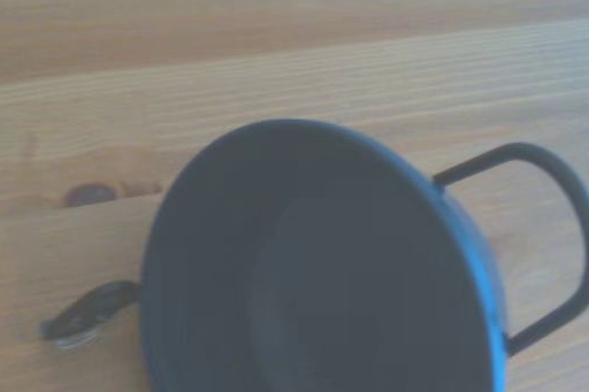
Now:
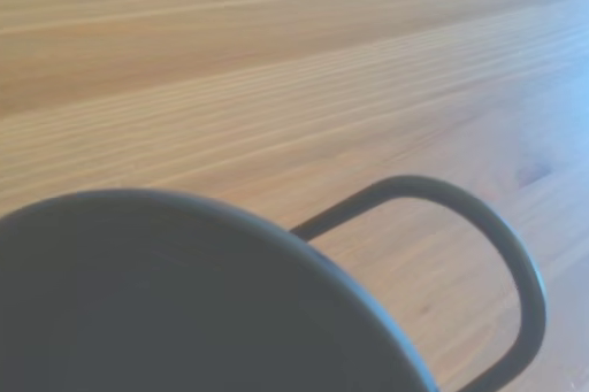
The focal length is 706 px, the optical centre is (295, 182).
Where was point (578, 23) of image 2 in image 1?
out of view
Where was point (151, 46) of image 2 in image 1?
[383, 7]
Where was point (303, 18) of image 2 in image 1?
out of view
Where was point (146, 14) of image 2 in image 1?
out of view
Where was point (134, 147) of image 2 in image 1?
[351, 90]
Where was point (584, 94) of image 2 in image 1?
out of view
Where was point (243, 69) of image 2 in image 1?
[461, 34]
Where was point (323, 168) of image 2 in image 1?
[516, 131]
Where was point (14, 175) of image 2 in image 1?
[259, 99]
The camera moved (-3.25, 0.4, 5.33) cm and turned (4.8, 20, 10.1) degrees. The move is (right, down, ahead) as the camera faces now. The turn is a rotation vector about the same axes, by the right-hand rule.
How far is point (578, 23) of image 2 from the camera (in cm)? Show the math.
Same point in image 1: out of view, so can't triangulate
Estimated depth ≈ 49.2 cm
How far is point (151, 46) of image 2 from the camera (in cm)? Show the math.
Same point in image 1: (383, 7)
Lens distortion: small
Corrected for the turn = (383, 7) rotated by (-4.8, -20, -10.1) degrees = (108, 75)
Disparity in x = 108 − 151 = -43 px
Pixels from centre = 108 − 295 = -187 px
Depth = (focal length × move right − pixels from centre × move ahead) / disparity = (706 × (-3.25) − (-187) × 5.33) / (-43) = (-2294.5 − (-996.71)) / (-43) = -1297.79 / (-43) = 30.2 cm
